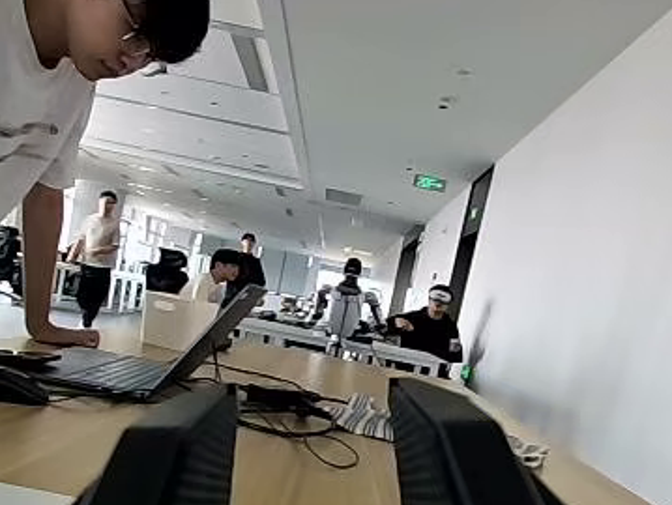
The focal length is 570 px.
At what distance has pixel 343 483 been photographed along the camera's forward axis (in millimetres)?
541

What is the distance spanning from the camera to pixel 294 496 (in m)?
0.489

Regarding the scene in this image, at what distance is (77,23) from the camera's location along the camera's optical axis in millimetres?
859

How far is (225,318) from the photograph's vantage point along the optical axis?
34.43 inches

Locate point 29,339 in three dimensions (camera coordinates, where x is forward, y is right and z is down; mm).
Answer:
(1026, -560, 160)

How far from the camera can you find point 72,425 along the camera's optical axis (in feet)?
1.893

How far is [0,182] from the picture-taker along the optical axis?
928 millimetres

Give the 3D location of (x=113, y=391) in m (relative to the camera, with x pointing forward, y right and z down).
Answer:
(0.717, -0.288, 0.180)

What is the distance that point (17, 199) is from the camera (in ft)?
3.180

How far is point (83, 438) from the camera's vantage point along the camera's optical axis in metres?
0.544

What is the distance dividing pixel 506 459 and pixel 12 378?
0.702 metres

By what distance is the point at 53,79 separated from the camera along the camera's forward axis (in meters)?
0.907

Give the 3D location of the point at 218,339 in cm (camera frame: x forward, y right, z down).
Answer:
(88.9, -18.7, 13.9)
